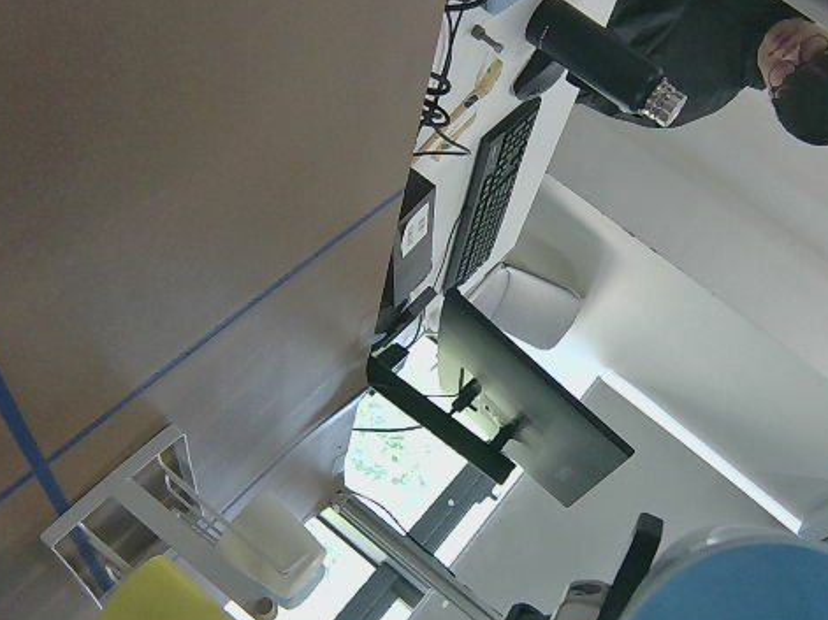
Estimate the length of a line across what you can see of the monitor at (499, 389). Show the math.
Real span ~ 31.5 cm
Endpoints: (438, 335), (600, 480)
Span in the image = sqrt((600 - 438)**2 + (480 - 335)**2) = 217 px
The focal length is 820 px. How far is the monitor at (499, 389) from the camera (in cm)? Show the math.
Depth = focal length * real span / span in the image = 820 * 31.5 / 217 = 119.0 cm
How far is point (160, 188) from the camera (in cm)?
48.3
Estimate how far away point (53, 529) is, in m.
0.635
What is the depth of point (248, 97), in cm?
49.8
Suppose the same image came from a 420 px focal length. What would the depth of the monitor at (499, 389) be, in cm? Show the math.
Depth = focal length * real span / span in the image = 420 * 31.5 / 217 = 61.0 cm
